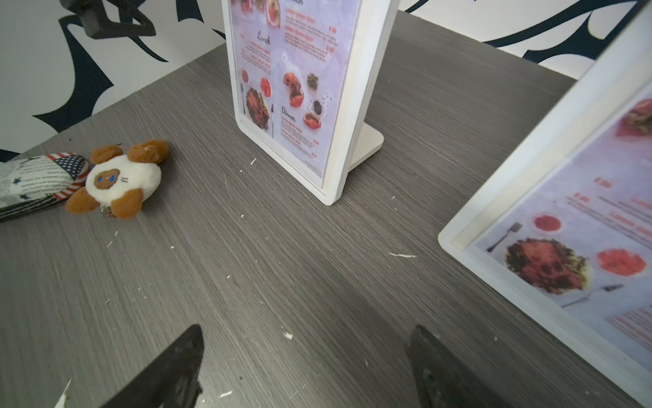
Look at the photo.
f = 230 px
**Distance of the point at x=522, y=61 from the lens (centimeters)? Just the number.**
31.8

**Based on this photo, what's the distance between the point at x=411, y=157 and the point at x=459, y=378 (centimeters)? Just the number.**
22.2

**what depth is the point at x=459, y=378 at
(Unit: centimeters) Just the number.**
6.5

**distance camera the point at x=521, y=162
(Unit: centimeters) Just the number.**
12.8

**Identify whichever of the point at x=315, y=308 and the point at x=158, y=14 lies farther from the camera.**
point at x=158, y=14

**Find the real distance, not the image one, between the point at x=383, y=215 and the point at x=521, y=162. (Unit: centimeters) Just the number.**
11.1

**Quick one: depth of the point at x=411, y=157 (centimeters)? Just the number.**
25.4

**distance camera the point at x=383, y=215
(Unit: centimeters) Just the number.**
22.3

